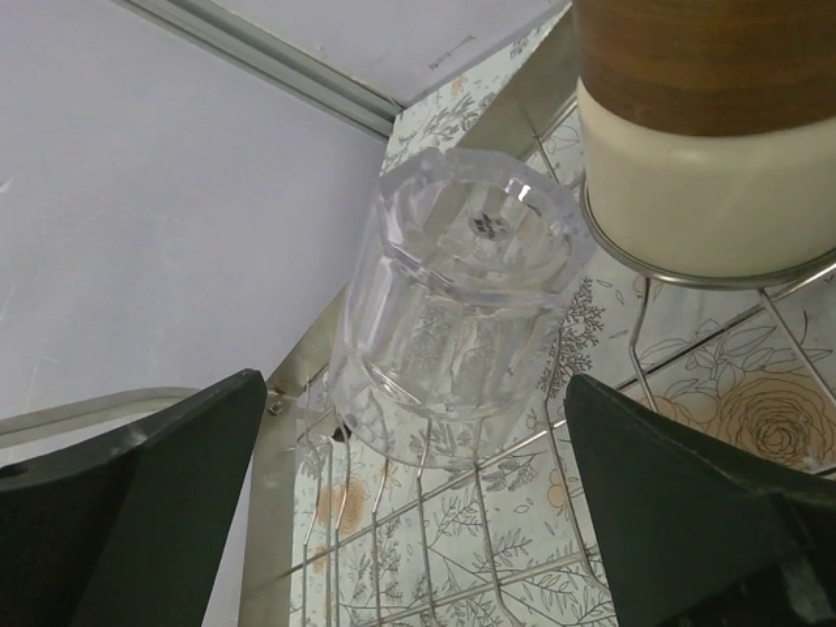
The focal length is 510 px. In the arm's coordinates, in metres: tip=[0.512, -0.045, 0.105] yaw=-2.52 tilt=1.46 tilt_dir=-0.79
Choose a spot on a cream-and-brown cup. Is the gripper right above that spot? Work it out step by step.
Cream-and-brown cup: at (706, 131)
Where the gripper would land: (458, 397)
Gap right in the image ~ 0.092 m
Gap up in the image ~ 0.026 m
Image right, in the arm's axes = (cos(yaw), sin(yaw)) = (cos(-2.52), sin(-2.52)) = (-0.813, -0.582)
Image up, in the arm's axes = (-sin(yaw), cos(yaw)) = (0.582, -0.813)
Move = gap right * image right + gap up * image up = 0.092 * (-0.813, -0.582) + 0.026 * (0.582, -0.813) = (-0.060, -0.075) m
New position = tip + move = (0.512, -0.045) + (-0.060, -0.075) = (0.452, -0.120) m
Distance to move = sqrt((-0.060)**2 + (-0.075)**2) = 0.096 m
Lined up (within 0.02 m)? 0.096 >= 0.02, so no
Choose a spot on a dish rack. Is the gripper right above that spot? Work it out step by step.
Dish rack: at (423, 523)
Where the gripper would land: (458, 397)
Gap right in the image ~ -0.132 m
Gap up in the image ~ -0.017 m
Image right, in the arm's axes = (cos(yaw), sin(yaw)) = (cos(-2.52), sin(-2.52)) = (-0.813, -0.582)
Image up, in the arm's axes = (-sin(yaw), cos(yaw)) = (0.582, -0.813)
Move = gap right * image right + gap up * image up = -0.132 * (-0.813, -0.582) + (-0.017) * (0.582, -0.813) = (0.097, 0.091) m
New position = tip + move = (0.512, -0.045) + (0.097, 0.091) = (0.609, 0.046) m
Distance to move = sqrt(0.097**2 + 0.091**2) = 0.133 m
Lined up (within 0.02 m)? 0.133 >= 0.02, so no
